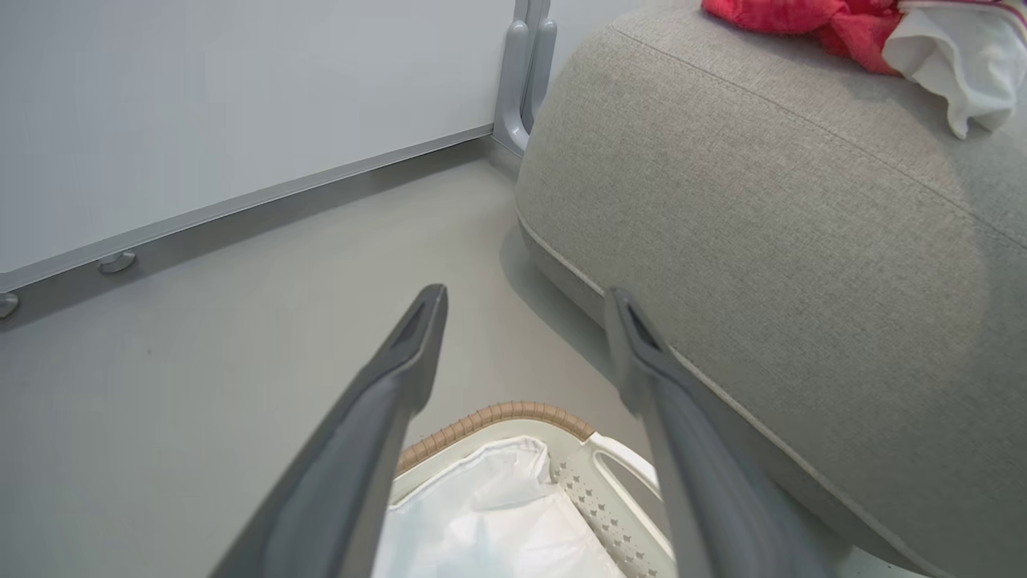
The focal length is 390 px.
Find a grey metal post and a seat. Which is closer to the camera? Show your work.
Grey metal post: pixel (526, 71), depth ≈ 64.8 cm
Seat: pixel (802, 241), depth ≈ 26.0 cm
Comparison: 26.0 < 64.8
Closer: seat
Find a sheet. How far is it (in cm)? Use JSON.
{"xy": [489, 523], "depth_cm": 29.3}
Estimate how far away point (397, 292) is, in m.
0.487
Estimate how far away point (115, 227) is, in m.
0.371
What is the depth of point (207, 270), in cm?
45.1
